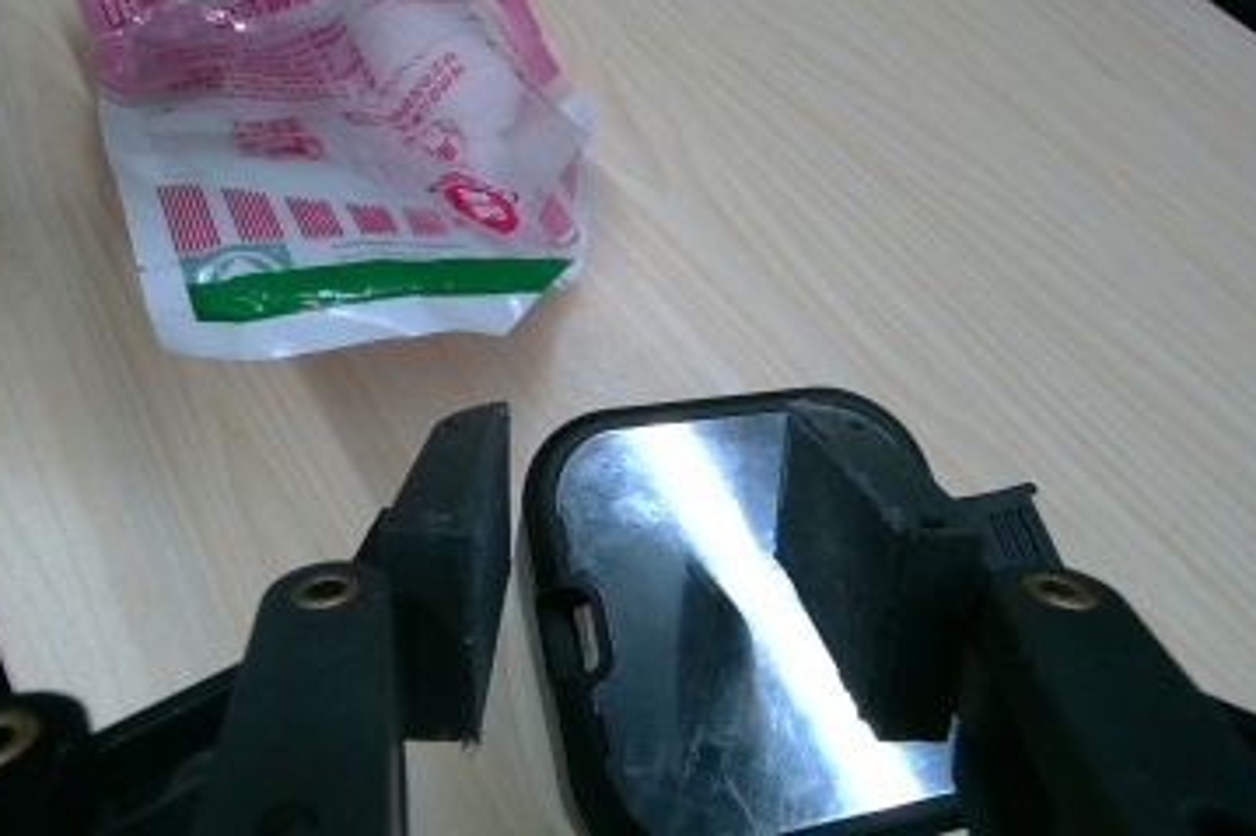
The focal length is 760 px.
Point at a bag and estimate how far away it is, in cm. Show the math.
Location: (351, 176)
Edge pixels: (117, 178), (586, 178)
Apparent size = 586 - 117 = 469 px
Physical size ~ 11.0 cm
Distance from the camera = focal length * physical size / apparent size = 760 * 11.0 / 469 = 17.8 cm
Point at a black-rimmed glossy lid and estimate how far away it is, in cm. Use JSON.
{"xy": [718, 575], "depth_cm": 12.6}
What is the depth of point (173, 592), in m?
0.192
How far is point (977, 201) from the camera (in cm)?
30.4
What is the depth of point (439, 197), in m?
0.196
